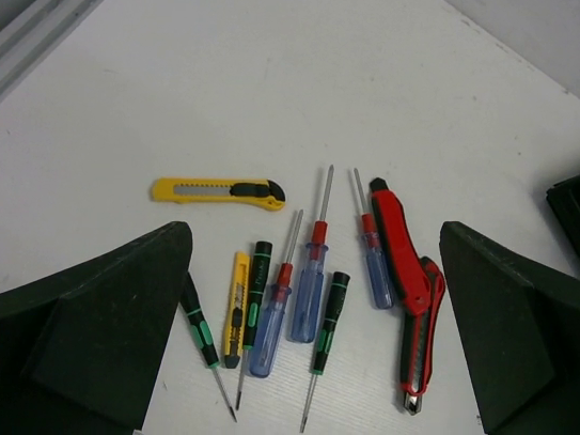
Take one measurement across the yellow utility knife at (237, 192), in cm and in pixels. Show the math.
Actual span: about 12.4 cm
Edge pixels: (153, 185), (284, 196)
Span in the image = sqrt((284 - 153)^2 + (196 - 185)^2) = 131 px
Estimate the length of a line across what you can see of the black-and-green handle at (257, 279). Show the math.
Actual span: about 9.5 cm
Edge pixels: (246, 349), (264, 241)
Span in the image = sqrt((264 - 246)^2 + (349 - 241)^2) = 109 px
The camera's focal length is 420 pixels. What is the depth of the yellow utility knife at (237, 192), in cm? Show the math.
Depth = focal length * actual span / span in the image = 420 * 12.4 / 131 = 39.8 cm
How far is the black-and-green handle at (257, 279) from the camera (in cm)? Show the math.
Depth = focal length * actual span / span in the image = 420 * 9.5 / 109 = 36.6 cm
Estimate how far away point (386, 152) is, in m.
0.52
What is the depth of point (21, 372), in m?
0.07
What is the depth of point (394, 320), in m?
0.44
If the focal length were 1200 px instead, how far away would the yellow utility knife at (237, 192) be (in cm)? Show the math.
Depth = focal length * actual span / span in the image = 1200 * 12.4 / 131 = 113.6 cm
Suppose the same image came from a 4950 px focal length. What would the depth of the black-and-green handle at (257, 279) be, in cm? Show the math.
Depth = focal length * actual span / span in the image = 4950 * 9.5 / 109 = 431.4 cm
